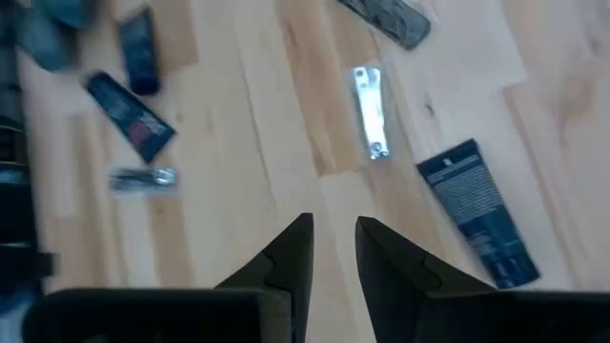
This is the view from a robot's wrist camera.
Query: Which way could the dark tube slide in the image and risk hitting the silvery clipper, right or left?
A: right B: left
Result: B
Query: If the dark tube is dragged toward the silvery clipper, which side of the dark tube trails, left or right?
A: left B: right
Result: B
